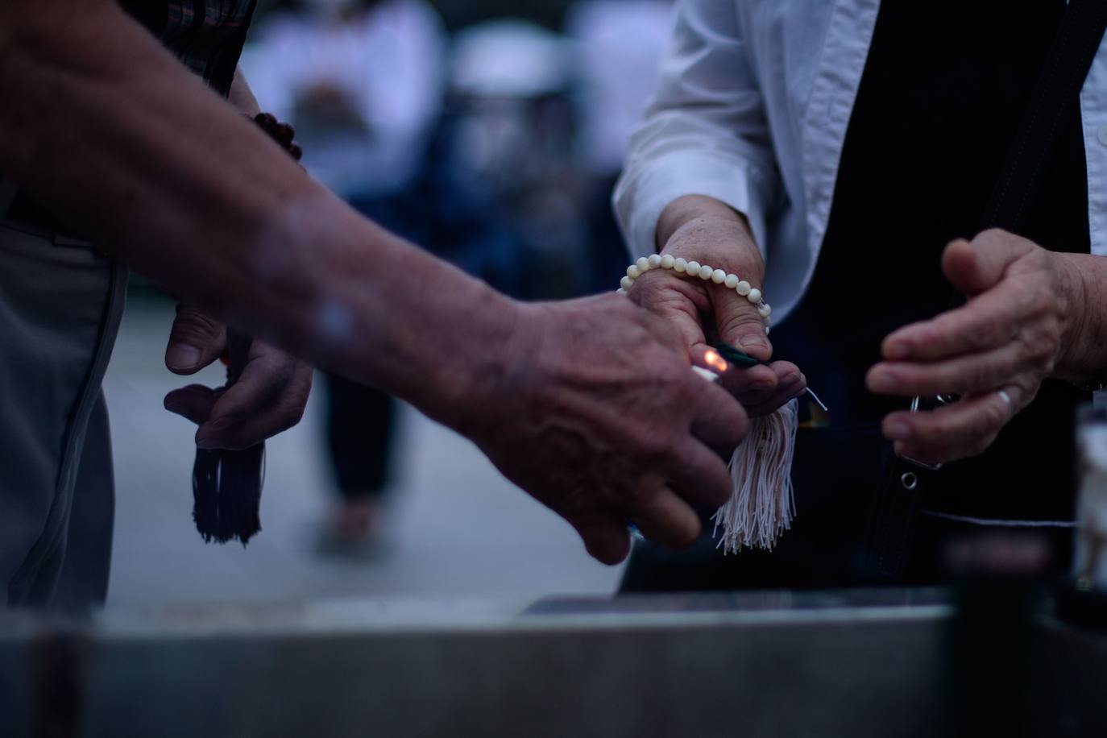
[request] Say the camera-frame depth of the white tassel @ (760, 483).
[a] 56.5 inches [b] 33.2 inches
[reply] [b] 33.2 inches
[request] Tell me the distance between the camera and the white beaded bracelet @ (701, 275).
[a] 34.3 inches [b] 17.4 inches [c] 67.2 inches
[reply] [a] 34.3 inches
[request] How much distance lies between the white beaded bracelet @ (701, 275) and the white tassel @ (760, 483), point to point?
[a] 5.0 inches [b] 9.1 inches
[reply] [a] 5.0 inches
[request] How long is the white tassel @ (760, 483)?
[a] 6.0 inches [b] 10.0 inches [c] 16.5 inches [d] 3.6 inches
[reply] [d] 3.6 inches
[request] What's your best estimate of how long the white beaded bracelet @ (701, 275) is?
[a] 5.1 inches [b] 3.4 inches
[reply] [b] 3.4 inches
